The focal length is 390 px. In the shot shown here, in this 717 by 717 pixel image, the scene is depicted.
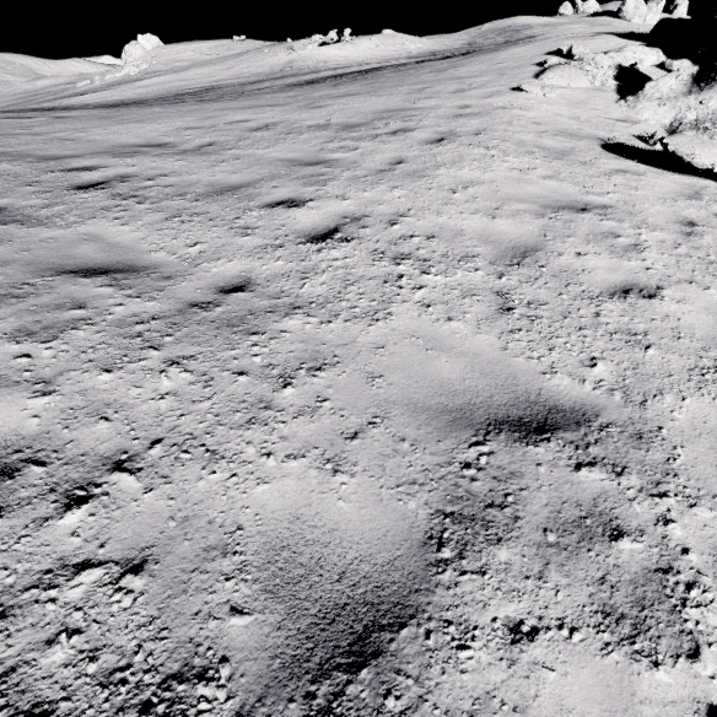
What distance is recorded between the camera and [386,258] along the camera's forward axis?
420 cm

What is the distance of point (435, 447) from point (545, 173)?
5.83 m

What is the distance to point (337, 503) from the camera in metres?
2.02

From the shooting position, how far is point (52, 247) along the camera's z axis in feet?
14.1

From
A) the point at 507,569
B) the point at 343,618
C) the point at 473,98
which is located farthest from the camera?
the point at 473,98

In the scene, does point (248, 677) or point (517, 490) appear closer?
point (248, 677)

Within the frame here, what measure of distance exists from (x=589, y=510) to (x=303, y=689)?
1.64 metres

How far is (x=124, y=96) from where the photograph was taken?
104ft

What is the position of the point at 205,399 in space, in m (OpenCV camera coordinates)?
(-1.00, 0.27, 2.54)

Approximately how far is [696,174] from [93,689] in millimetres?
9878

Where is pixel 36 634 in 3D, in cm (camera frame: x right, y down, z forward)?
(-125, 107, 148)

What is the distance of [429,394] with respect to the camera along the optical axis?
2737 mm

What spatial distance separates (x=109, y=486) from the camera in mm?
1994

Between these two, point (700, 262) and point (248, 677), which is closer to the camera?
point (248, 677)

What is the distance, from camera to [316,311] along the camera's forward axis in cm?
351

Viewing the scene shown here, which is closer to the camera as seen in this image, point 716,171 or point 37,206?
point 37,206

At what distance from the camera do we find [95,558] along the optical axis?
171 cm

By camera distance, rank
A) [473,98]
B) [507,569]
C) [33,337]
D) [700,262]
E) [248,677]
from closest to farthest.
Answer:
[248,677], [507,569], [33,337], [700,262], [473,98]

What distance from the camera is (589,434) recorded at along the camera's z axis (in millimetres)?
2552

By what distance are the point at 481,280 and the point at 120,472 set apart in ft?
11.4

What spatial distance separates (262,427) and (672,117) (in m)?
12.1

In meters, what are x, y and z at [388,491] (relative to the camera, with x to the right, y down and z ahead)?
(0.16, 0.72, 2.10)

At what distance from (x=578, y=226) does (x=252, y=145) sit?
6.14m
